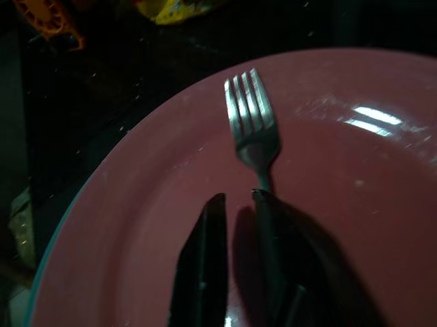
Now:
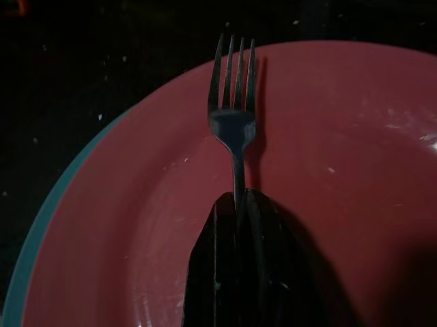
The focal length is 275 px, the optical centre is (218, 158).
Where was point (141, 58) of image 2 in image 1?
[167, 78]
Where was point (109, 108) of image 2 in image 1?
[136, 123]
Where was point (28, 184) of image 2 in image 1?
[68, 188]
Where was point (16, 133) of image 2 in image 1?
[65, 146]
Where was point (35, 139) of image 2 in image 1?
[77, 151]
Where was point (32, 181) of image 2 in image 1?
[71, 185]
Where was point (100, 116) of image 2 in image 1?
[128, 130]
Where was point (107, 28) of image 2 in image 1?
[144, 54]
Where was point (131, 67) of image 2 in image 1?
[158, 87]
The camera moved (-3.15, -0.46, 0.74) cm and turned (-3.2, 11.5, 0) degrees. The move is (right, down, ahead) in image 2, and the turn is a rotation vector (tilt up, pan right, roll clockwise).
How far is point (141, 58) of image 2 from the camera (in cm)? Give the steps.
Same point in image 1: (167, 78)
Lens distortion: small
With the camera's turn undone = (167, 78) rotated by (3.2, -11.5, 0) degrees = (105, 56)
Disparity in x = 105 - 141 = -36 px
Pixels from centre = 105 - 218 = -113 px
Depth = (focal length × move right - pixels from centre × move ahead) / disparity = (275 × (-3.15) - (-113) × 0.74) / (-36) = (-866.25 - (-83.62)) / (-36) = -782.63 / (-36) = 21.7 cm
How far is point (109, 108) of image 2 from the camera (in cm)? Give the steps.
Same point in image 1: (136, 123)
Lens distortion: small
With the camera's turn undone = (136, 123) rotated by (3.2, -11.5, 0) degrees = (70, 103)
Disparity in x = 70 - 109 = -39 px
Pixels from centre = 70 - 218 = -148 px
Depth = (focal length × move right - pixels from centre × move ahead) / disparity = (275 × (-3.15) - (-148) × 0.74) / (-39) = (-866.25 - (-109.52)) / (-39) = -756.73 / (-39) = 19.4 cm
